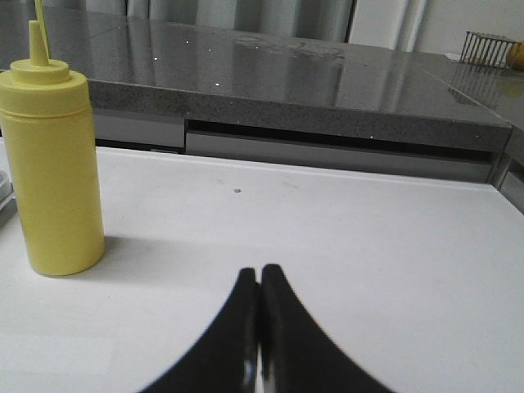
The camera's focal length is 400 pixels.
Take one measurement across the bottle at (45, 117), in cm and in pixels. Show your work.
Physical size ≈ 19.5 cm
Edge pixels: (37, 21), (60, 274)
Size in pixels = √((60 - 37)² + (274 - 21)²) = 254 px
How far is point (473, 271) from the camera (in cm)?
41.5
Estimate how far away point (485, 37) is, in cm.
94.4
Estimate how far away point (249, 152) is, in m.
0.592
